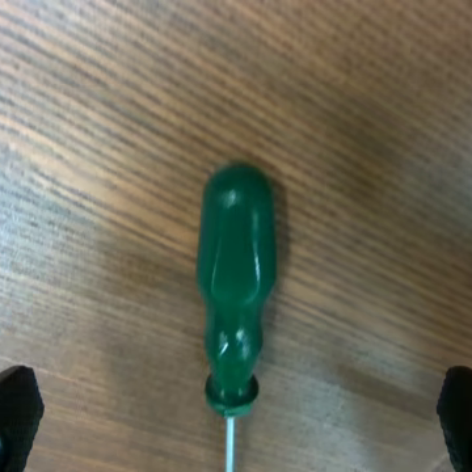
Is the green screwdriver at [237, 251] beyond where the jaws end up after a 1 inch advance along their pointing direction? Write 1 for yes and 0 for no.
=> 0
For the hand to aim right at the green screwdriver, up or down according to its camera?
=> up
